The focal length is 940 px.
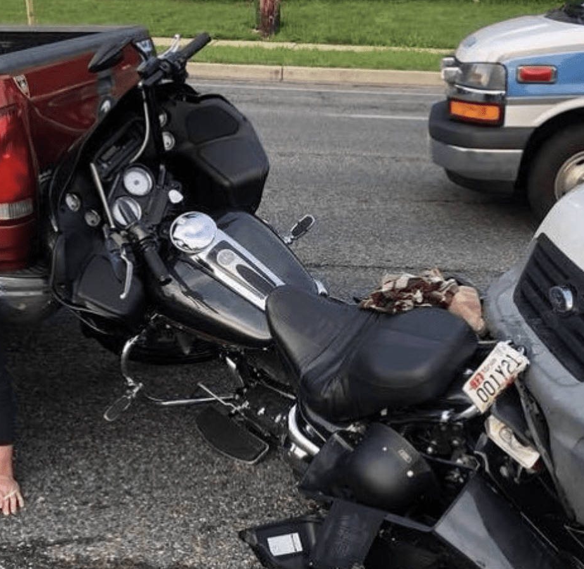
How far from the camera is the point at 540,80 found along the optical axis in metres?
5.97

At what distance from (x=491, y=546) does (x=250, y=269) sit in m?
1.39

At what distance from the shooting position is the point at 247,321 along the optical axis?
126 inches

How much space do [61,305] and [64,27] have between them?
2164 millimetres

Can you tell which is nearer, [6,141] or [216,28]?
[6,141]

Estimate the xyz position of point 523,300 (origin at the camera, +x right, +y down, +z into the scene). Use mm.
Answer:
(679, 49, 2777)

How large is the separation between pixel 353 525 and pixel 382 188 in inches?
200

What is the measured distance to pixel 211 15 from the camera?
17579mm

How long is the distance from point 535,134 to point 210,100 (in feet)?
9.88

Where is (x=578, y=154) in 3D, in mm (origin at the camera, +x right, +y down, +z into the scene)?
(1844, -835, 6115)

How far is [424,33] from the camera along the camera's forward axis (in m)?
15.7

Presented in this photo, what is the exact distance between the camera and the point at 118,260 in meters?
3.29

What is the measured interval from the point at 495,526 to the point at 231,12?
16.7 metres

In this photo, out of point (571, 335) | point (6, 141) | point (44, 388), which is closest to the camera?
point (571, 335)

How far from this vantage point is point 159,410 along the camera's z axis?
3931 millimetres

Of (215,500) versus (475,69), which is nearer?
(215,500)

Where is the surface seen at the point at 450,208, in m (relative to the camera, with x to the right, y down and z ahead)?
(1.15, -0.55, 6.91)

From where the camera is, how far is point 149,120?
3.39 meters

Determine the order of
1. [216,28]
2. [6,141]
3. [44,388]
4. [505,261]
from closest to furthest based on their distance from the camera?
1. [6,141]
2. [44,388]
3. [505,261]
4. [216,28]

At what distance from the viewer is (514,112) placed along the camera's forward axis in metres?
6.02

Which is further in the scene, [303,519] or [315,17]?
[315,17]

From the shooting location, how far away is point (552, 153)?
6.14 meters

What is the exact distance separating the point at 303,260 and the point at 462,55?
6.10 ft
